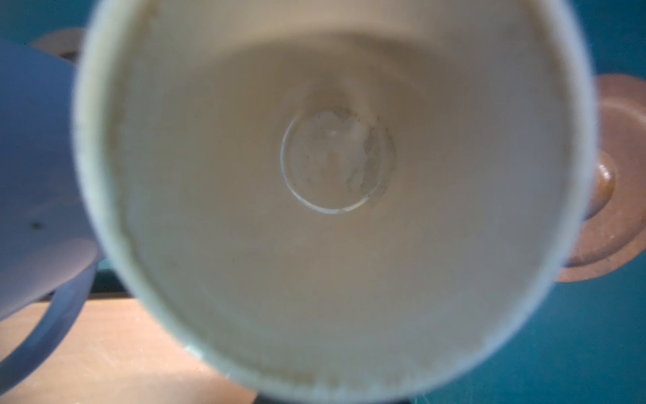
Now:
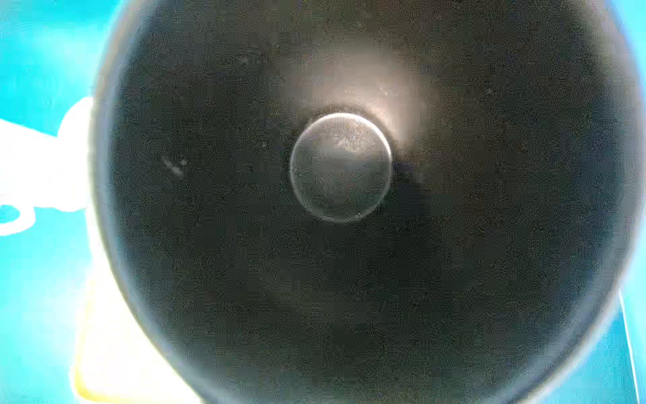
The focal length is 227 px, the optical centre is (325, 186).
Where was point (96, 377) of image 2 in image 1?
out of view
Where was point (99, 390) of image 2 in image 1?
out of view
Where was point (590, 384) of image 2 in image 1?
out of view
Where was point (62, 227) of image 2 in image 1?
out of view
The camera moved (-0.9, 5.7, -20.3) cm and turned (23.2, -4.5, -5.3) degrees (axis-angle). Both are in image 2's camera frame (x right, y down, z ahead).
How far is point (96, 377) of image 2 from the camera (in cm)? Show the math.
Match in image 1: out of view, so can't triangulate
Depth ≈ 30.1 cm
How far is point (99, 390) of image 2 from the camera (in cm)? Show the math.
Match in image 1: out of view, so can't triangulate
Depth ≈ 29.7 cm
